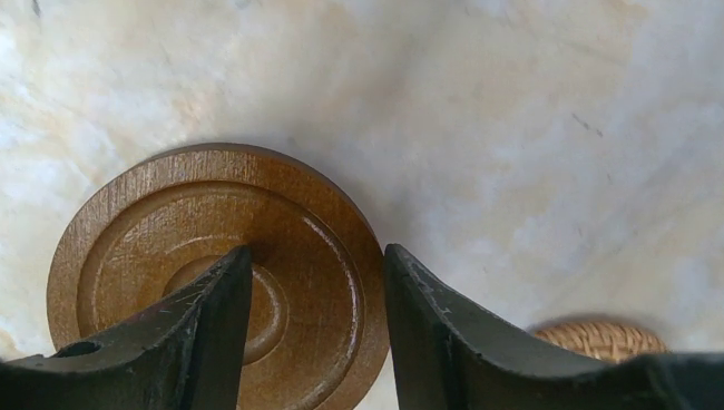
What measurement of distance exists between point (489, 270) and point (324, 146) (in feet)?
0.232

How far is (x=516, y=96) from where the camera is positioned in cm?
15.1

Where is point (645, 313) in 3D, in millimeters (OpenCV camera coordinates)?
(101, 39, 179)

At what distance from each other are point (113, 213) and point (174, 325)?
3.03 inches

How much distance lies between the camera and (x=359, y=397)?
16.7 cm

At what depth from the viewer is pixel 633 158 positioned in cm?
16.1

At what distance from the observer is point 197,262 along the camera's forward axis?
0.149 meters

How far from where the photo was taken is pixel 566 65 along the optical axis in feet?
0.490

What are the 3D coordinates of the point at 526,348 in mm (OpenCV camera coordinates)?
(25, 22, 76)

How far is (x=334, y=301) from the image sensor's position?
0.156 metres

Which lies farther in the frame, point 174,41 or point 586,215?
point 586,215

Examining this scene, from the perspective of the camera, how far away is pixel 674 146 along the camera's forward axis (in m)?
0.161

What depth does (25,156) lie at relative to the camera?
0.142 meters

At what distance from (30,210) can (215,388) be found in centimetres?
10.0

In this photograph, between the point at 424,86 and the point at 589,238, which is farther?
the point at 589,238

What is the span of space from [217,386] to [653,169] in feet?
0.487

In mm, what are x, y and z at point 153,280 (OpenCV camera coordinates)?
(-67, 24, 150)

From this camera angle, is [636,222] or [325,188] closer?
[325,188]

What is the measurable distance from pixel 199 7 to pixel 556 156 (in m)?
0.119

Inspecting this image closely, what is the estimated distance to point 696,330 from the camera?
0.600 ft
